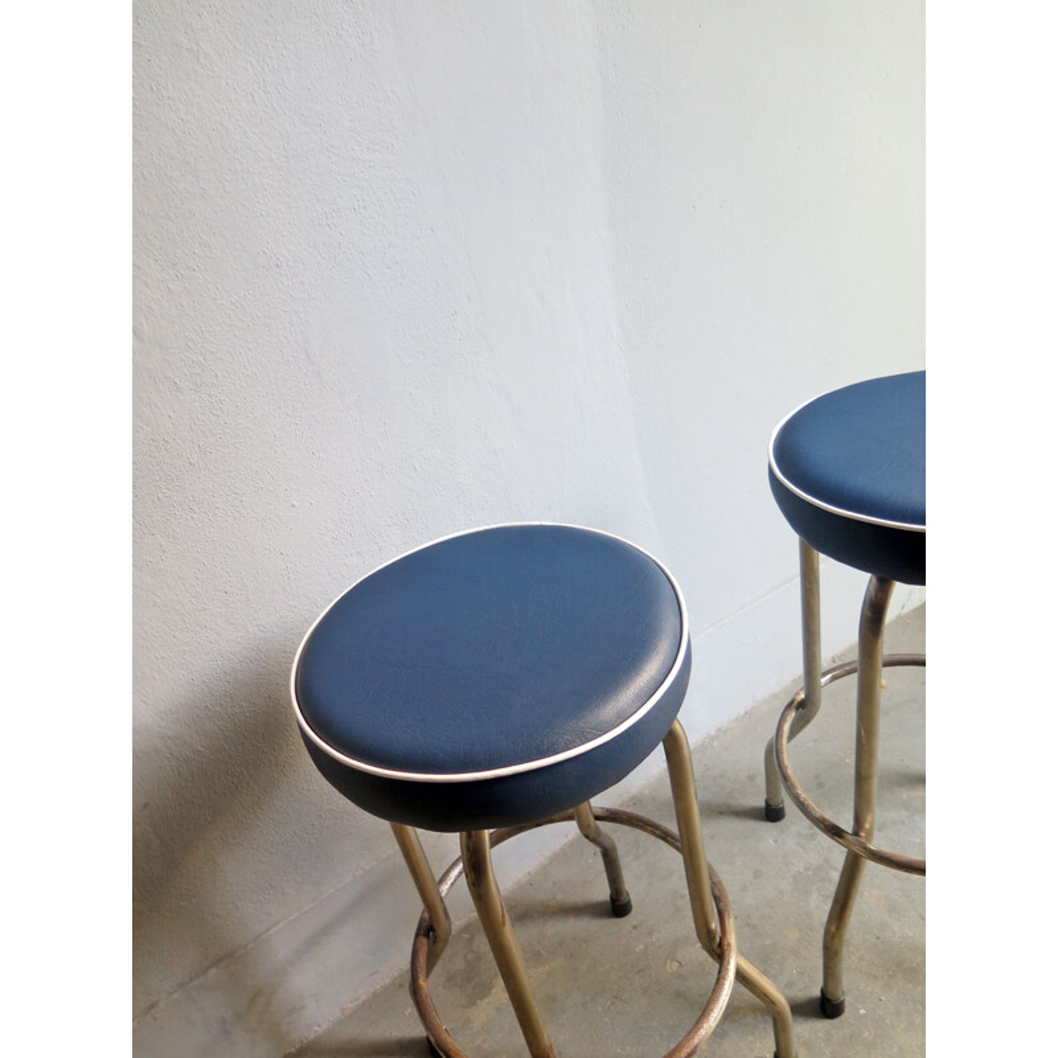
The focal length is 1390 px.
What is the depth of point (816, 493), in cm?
136.8
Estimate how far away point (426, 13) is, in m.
1.440
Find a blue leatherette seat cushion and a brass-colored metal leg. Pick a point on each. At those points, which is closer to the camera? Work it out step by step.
Blue leatherette seat cushion: pixel (493, 675), depth ≈ 124.0 cm
Brass-colored metal leg: pixel (864, 783), depth ≈ 156.7 cm
Compare the depths: 124.0 < 156.7
Closer to the camera: blue leatherette seat cushion
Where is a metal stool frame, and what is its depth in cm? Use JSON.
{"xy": [864, 758], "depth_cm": 156.0}
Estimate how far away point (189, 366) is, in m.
1.417
